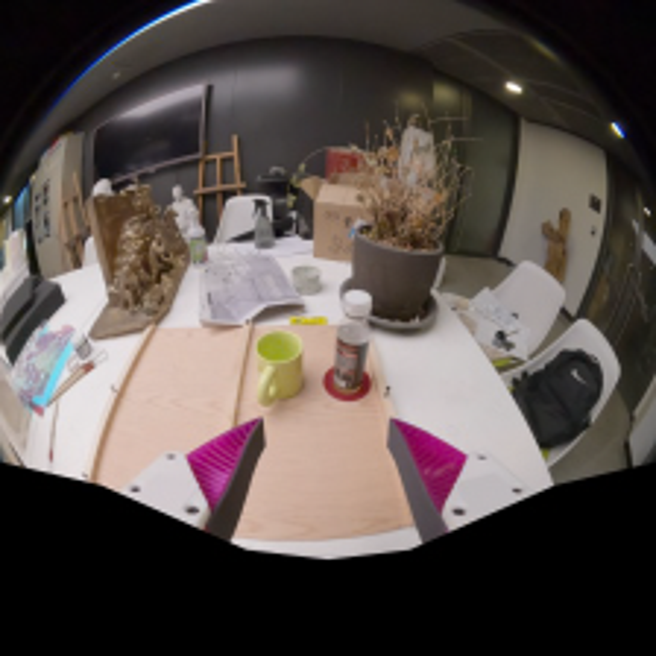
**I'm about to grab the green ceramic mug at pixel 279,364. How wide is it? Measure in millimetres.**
It measures about 66 millimetres.

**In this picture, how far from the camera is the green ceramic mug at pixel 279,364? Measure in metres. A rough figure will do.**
About 0.38 metres.

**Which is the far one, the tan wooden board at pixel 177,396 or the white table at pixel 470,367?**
The white table sits farther back.

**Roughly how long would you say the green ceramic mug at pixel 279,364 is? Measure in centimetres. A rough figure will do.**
Around 12 centimetres long.

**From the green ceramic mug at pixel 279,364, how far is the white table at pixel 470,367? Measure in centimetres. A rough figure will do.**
Around 43 centimetres, point to point.

